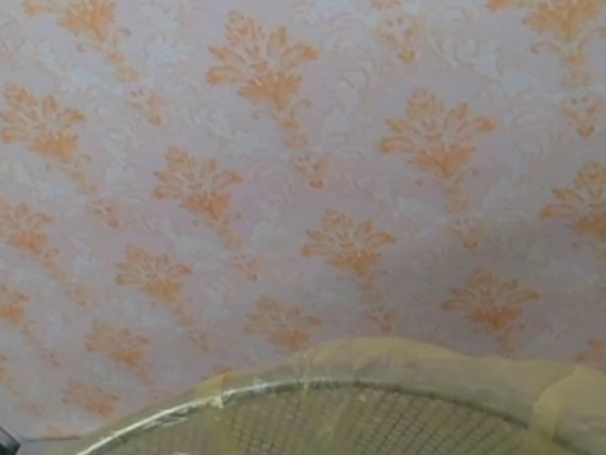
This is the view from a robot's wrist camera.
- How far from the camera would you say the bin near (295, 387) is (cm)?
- The bin near (295, 387) sits about 20.9 cm away.
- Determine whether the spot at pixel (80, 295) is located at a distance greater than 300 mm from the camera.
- yes
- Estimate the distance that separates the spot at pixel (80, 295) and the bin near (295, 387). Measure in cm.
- 36.0 cm
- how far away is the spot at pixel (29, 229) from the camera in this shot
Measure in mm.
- Around 494 mm.
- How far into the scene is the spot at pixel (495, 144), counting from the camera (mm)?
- I'd say 369 mm.
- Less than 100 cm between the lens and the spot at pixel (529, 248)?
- yes
